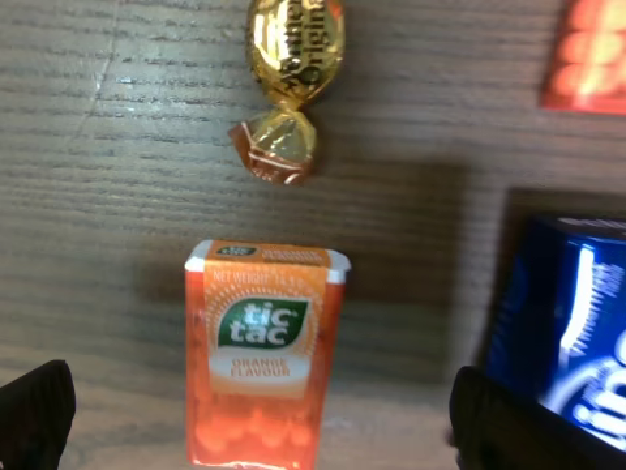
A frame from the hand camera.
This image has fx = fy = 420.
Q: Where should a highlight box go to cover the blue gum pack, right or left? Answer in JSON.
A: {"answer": "right"}
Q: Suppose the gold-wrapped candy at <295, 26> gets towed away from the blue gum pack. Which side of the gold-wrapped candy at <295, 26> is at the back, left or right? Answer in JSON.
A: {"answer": "right"}
